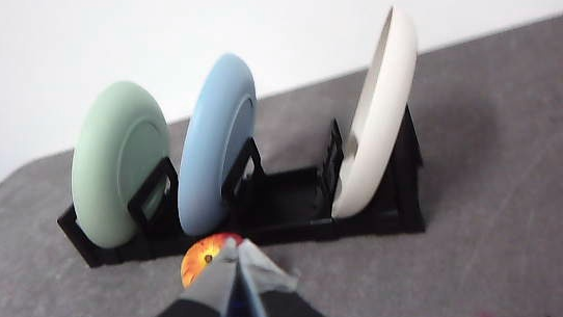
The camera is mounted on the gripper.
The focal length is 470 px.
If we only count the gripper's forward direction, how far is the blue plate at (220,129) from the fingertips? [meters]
Looks like 0.289 meters.
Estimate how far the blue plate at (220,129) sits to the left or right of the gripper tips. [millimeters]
Around 16 millimeters to the left.
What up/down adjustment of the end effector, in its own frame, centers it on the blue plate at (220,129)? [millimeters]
Move the gripper 50 millimeters down.
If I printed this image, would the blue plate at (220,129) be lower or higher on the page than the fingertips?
In the image, the blue plate at (220,129) appears higher than the fingertips.
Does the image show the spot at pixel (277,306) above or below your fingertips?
The spot at pixel (277,306) appears below the fingertips in the image.
